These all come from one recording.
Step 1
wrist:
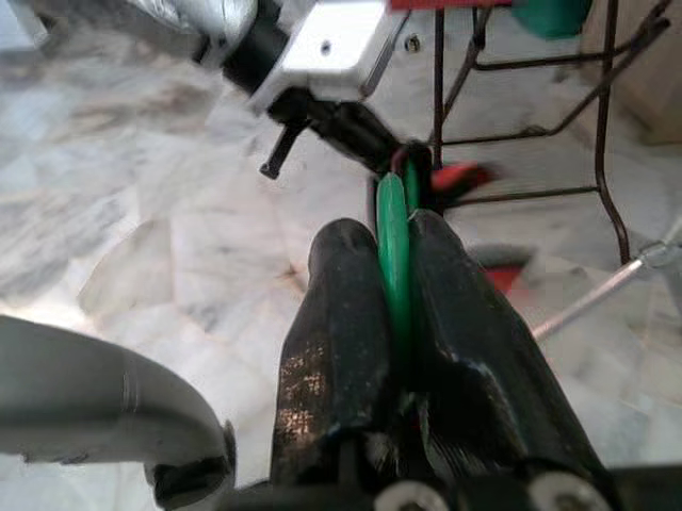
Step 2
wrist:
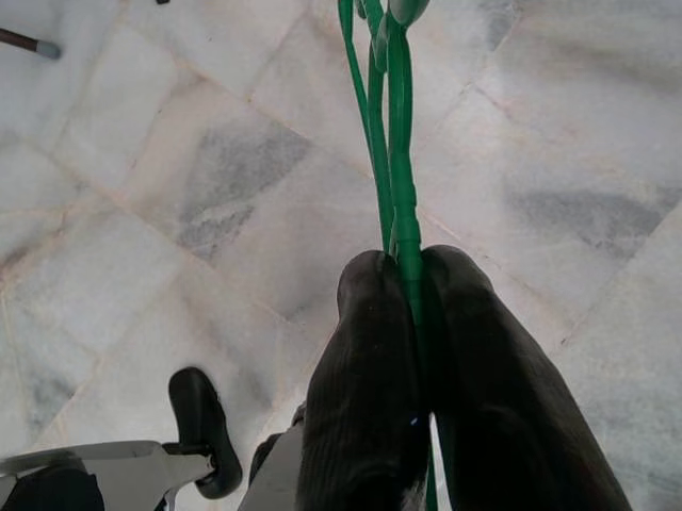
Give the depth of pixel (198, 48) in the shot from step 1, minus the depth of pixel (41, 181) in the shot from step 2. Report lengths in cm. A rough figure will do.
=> -50
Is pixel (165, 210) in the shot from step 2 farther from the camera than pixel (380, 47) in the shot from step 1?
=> yes
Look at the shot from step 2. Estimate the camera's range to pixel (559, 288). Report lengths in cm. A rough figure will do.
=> 61
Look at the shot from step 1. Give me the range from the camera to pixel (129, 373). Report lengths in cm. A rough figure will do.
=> 32
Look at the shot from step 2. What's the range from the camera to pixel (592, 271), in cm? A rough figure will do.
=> 60
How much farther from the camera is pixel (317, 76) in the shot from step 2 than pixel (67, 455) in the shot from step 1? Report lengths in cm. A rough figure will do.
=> 36
